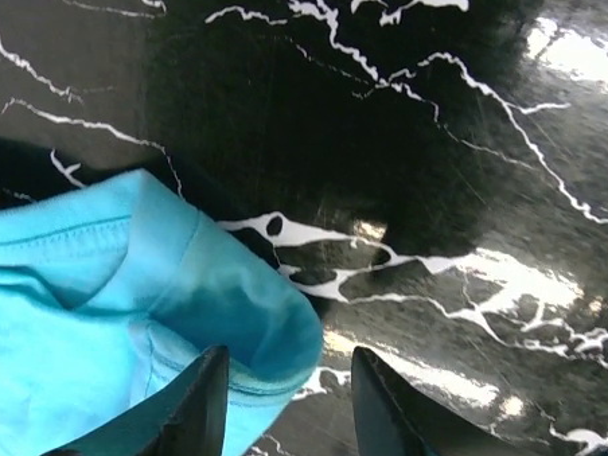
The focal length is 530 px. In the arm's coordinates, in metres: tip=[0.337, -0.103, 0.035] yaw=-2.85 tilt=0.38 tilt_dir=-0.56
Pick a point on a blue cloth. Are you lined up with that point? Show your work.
Blue cloth: pixel (15, 332)
Going straight down, the gripper lands at: (300, 330)
Error right in the picture ≈ -0.109 m
Error up in the picture ≈ -0.021 m
Picture right, in the arm's axes = (cos(yaw), sin(yaw)) = (cos(-2.85), sin(-2.85)) = (-0.958, -0.287)
Picture up, in the arm's axes = (-sin(yaw), cos(yaw)) = (0.287, -0.958)
Move = error right × picture right + error up × picture up = -0.109 × (-0.958, -0.287) + (-0.021) × (0.287, -0.958) = (0.098, 0.051) m
Goal = tip + move = (0.337, -0.103) + (0.098, 0.051) = (0.435, -0.052) m
Distance to move = √(0.098² + 0.051²) = 0.110 m
Lined up (within 0.02 m)? 0.110 ≥ 0.02, so no
